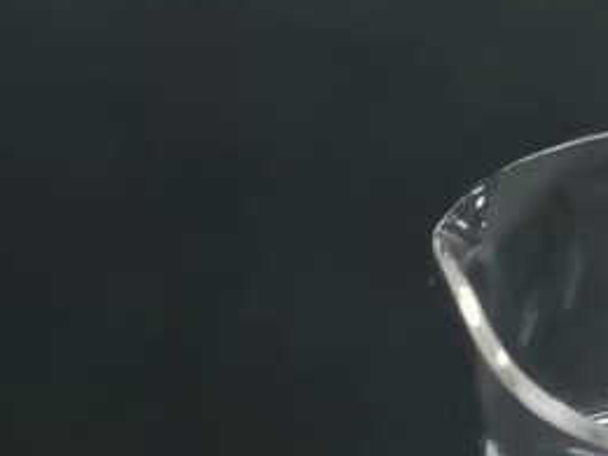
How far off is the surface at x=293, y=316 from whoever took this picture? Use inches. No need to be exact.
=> ~14 inches
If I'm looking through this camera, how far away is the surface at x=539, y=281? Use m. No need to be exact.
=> ~0.27 meters
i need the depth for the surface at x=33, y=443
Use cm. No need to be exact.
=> ~35 centimeters
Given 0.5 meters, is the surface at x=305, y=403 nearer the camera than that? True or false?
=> true
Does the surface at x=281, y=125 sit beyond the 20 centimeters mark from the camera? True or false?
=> true
